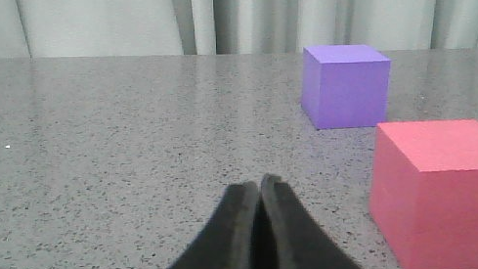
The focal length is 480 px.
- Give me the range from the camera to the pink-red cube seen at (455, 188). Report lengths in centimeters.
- 23.2 centimeters.
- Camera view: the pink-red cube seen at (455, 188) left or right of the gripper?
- Right.
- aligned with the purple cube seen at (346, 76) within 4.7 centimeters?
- No.
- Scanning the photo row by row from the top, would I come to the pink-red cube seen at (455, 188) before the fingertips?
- Yes.
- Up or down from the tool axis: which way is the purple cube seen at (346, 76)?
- Down.
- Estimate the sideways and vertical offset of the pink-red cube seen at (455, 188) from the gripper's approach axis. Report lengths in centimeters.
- Right: 9.7 centimeters, then down: 4.6 centimeters.
